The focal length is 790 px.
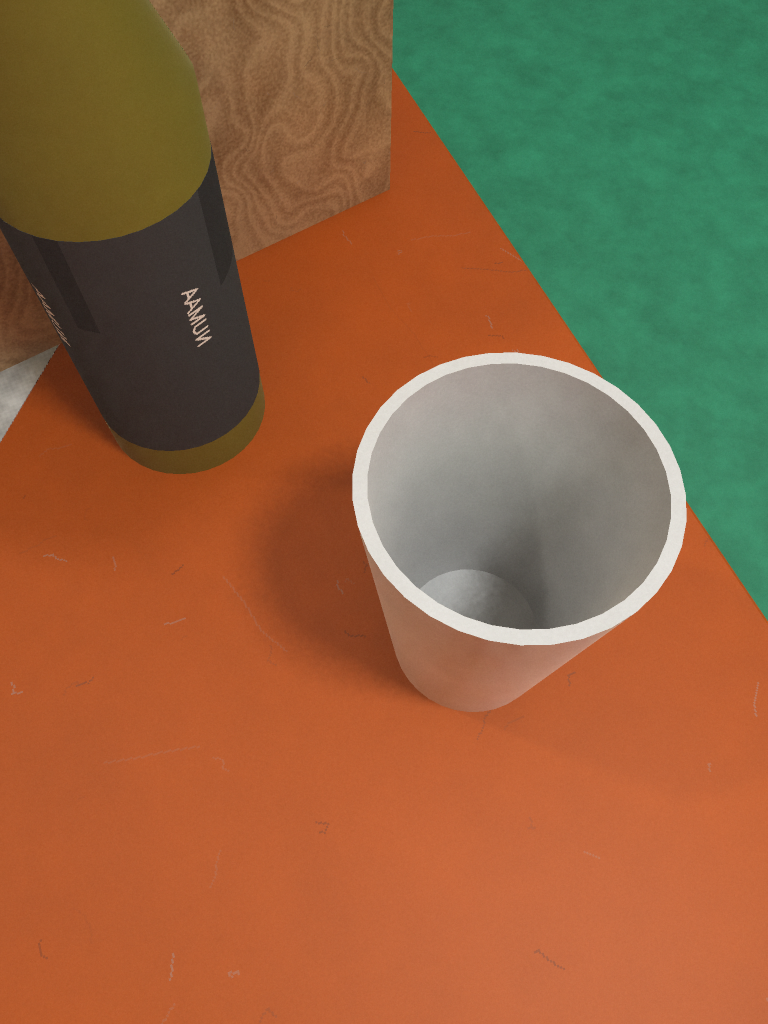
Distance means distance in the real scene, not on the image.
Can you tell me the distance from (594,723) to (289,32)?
23.2 centimetres

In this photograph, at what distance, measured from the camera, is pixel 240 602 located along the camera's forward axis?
247mm

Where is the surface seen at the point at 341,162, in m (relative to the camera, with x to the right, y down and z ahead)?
(-0.016, -0.134, 0.304)

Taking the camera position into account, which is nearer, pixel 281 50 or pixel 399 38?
pixel 281 50

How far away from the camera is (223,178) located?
27.8cm

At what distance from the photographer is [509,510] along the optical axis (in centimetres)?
21.8

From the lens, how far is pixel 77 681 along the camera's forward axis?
0.235 m

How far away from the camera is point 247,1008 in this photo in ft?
0.648

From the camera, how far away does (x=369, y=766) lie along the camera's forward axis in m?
0.224

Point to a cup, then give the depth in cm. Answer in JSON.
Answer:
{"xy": [511, 520], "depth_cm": 22.1}

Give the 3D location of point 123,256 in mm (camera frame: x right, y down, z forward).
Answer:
(-60, -59, 181)

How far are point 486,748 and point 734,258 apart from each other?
58.50 inches

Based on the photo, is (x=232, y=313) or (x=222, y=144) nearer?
(x=232, y=313)

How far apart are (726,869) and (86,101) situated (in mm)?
238

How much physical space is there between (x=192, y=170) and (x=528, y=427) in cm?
9.7

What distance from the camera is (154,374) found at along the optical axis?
21.9cm

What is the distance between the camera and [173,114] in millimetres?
166

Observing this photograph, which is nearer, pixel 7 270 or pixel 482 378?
pixel 482 378
